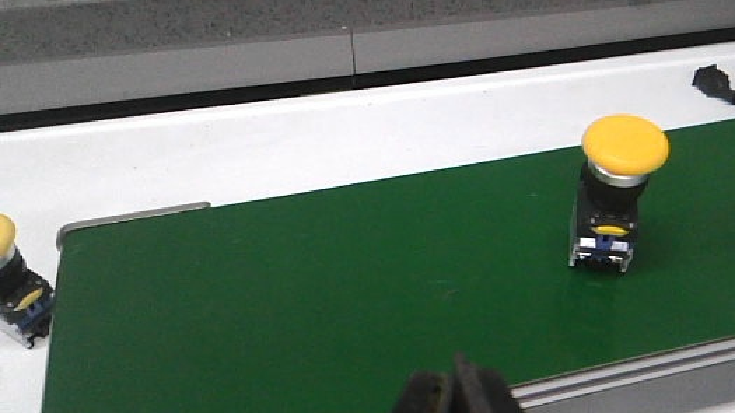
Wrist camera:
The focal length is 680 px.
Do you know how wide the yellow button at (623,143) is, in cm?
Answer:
3.7 cm.
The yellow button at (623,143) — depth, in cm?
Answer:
30.3 cm.
